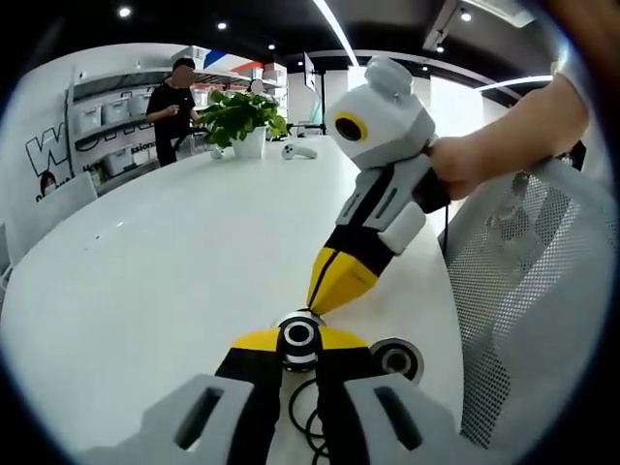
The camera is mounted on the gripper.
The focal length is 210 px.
Report the depth value at the spot at (407, 367). -> Around 96 mm.
I need to know which of the spot at (254, 255) and the spot at (375, 146) is farther from the camera. -> The spot at (254, 255).
What depth would a depth sensor at the camera report for the spot at (235, 170)? -> Around 597 mm.
